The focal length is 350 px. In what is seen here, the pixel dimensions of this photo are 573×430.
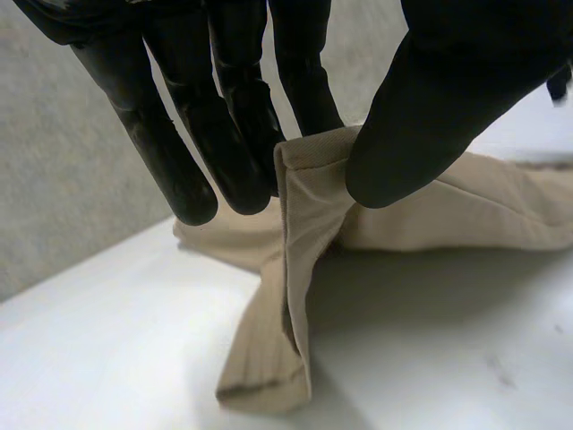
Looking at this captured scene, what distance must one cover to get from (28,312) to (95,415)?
37.1cm

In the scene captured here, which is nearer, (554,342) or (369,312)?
(554,342)

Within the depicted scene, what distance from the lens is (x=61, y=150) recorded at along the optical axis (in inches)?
25.77

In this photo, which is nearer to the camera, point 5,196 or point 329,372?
point 329,372

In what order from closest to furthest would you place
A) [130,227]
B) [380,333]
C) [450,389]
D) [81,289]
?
1. [450,389]
2. [380,333]
3. [81,289]
4. [130,227]

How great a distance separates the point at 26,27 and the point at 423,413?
2.564 ft

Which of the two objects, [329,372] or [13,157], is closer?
[329,372]

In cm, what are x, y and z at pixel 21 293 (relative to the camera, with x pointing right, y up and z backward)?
(-51.9, -14.7, -68.0)

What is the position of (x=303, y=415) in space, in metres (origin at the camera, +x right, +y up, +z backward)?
(0.011, -0.141, -0.249)

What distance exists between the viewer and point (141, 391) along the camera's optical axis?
0.323 metres

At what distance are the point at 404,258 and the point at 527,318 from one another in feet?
0.418

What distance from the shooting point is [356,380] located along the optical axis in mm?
260

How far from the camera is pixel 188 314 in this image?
0.410 m

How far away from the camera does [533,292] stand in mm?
278

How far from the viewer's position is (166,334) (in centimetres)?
38.8

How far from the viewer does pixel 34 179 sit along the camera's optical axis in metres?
0.648

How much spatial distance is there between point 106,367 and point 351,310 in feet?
0.877

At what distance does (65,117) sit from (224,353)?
22.22 inches

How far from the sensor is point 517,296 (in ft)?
0.915

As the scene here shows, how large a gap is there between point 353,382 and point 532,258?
19.8 centimetres

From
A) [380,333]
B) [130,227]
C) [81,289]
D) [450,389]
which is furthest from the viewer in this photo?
[130,227]

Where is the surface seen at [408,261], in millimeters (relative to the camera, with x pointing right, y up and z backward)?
(126, -45, -363)

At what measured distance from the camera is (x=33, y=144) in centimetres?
63.3
